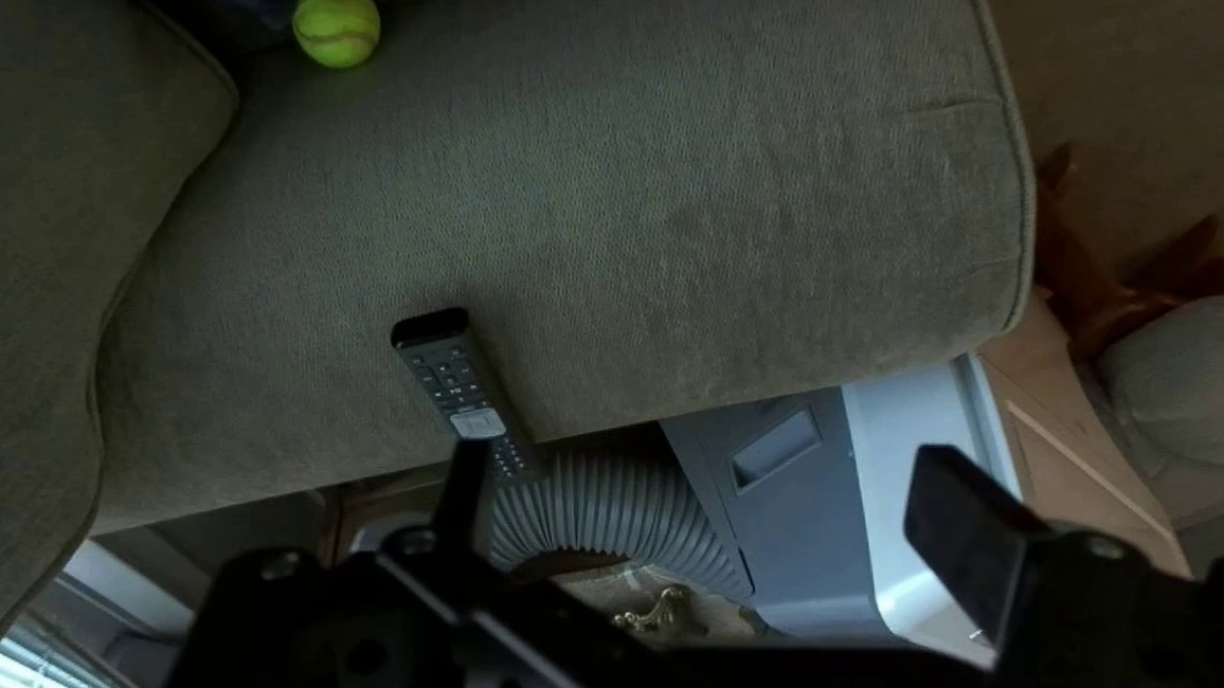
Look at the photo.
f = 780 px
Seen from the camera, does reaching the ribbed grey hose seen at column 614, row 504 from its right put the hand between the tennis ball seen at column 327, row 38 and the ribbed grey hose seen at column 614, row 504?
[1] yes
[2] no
2
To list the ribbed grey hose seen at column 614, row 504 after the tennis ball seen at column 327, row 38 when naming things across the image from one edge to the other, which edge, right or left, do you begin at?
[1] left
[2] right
1
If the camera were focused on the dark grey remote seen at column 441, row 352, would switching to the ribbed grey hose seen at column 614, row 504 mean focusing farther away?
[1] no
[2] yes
2
